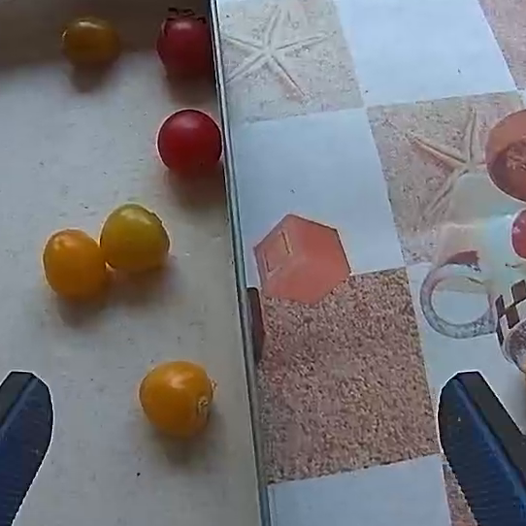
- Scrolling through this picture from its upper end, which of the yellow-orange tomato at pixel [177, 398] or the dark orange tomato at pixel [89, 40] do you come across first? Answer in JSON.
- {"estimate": "the dark orange tomato"}
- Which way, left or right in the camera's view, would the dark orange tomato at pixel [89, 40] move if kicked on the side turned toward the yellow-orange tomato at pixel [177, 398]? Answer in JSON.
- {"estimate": "left"}
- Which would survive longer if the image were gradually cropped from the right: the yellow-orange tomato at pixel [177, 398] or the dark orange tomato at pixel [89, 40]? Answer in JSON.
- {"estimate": "the dark orange tomato"}
